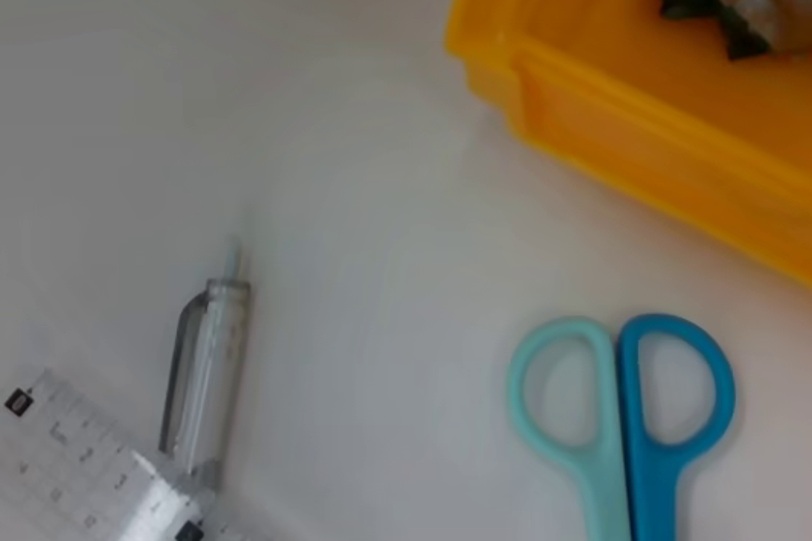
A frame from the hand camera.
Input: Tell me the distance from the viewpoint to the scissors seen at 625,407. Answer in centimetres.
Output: ~22 centimetres.
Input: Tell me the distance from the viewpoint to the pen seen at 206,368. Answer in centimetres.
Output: ~22 centimetres.
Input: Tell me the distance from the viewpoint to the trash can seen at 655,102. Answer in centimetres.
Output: ~18 centimetres.
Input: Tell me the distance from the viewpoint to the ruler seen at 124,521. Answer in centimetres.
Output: ~22 centimetres.
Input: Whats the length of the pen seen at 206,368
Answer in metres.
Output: ~0.05 metres.
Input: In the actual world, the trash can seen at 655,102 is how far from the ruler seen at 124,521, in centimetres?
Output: ~15 centimetres.
